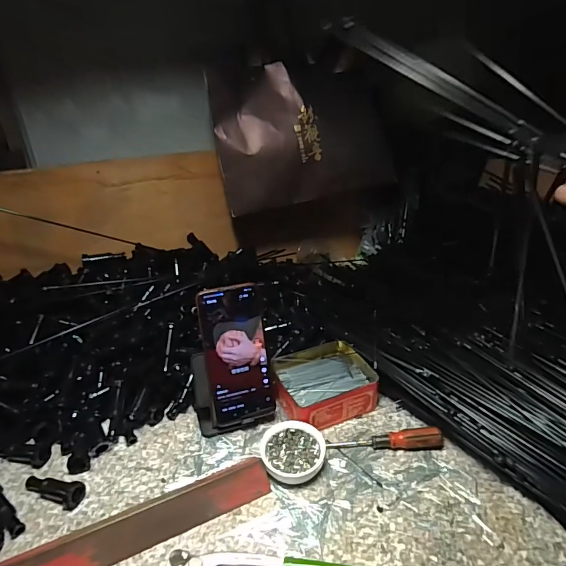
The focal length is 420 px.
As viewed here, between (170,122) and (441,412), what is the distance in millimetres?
738

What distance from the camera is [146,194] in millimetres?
698

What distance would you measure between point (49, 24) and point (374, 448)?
0.794m

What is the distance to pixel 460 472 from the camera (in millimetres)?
477

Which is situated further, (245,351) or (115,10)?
(115,10)

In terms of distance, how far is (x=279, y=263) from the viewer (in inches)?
31.94

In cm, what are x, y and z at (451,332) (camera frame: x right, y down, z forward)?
(20.9, 6.2, 52.4)

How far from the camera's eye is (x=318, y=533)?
0.419 metres

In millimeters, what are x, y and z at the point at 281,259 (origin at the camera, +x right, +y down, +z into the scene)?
(-3, -46, 828)

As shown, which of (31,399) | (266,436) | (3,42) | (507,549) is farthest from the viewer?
(3,42)

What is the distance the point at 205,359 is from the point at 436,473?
11.66 inches

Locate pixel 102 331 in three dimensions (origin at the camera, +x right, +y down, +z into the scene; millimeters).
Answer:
(-250, 68, 585)

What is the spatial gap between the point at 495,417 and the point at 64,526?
0.468 metres

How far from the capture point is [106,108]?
2.561ft

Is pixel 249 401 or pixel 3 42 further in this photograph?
pixel 3 42

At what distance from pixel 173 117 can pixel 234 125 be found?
0.979 ft

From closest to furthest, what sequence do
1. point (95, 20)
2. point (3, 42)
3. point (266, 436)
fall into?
point (266, 436)
point (3, 42)
point (95, 20)

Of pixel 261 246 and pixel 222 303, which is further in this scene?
pixel 261 246

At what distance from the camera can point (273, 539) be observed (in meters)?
0.416

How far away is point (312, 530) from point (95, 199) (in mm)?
549

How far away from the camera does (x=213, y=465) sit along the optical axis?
49.2 centimetres

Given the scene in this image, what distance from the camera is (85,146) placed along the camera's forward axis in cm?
75.7

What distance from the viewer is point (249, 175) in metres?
0.655
